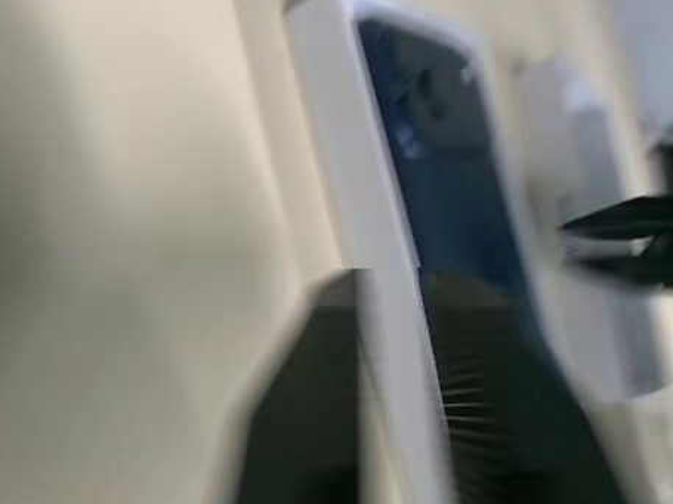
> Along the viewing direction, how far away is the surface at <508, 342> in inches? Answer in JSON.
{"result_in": 2.9}
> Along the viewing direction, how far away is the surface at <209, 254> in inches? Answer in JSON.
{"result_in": 5.2}
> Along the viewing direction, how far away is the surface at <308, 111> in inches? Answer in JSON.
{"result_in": 6.9}
